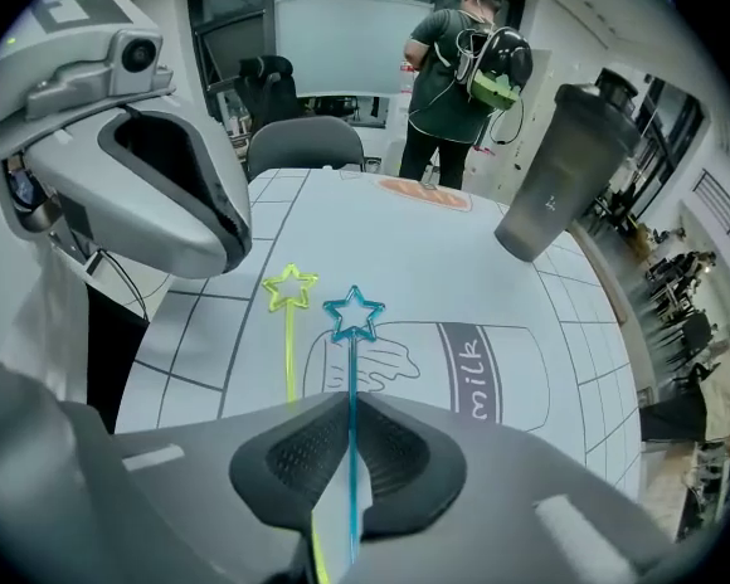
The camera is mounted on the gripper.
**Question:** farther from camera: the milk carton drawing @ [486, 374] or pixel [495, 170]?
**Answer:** I'd go with pixel [495, 170].

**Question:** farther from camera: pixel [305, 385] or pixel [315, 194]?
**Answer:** I'd go with pixel [315, 194].

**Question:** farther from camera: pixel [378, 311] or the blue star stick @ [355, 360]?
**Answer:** I'd go with pixel [378, 311].

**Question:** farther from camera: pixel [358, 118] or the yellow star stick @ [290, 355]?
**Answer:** I'd go with pixel [358, 118].

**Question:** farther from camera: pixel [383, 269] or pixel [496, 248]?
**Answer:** I'd go with pixel [496, 248].

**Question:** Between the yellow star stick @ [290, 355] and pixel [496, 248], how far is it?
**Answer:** approx 243mm

